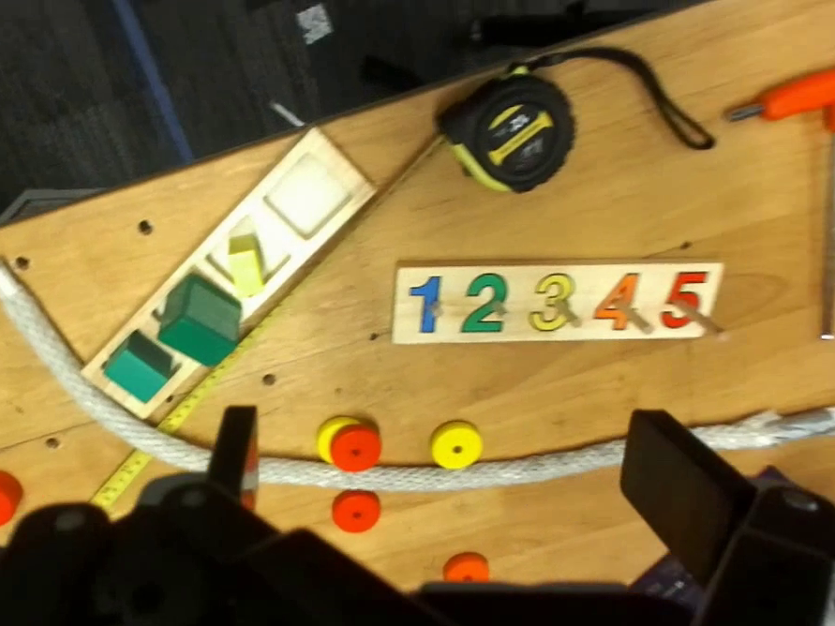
In this photo, the way the wooden board seen at 576,301 must go, left or right, to reach the orange circle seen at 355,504 is left.
In this photo, the way the tape measure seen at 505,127 must go, left or right, to reach the orange circle is left.
Along the image's vertical axis, the tape measure is displaced from the orange circle in this direction: up.
In this shot, the vertical image direction of the orange circle with respect to the wooden board seen at 576,301 is down.
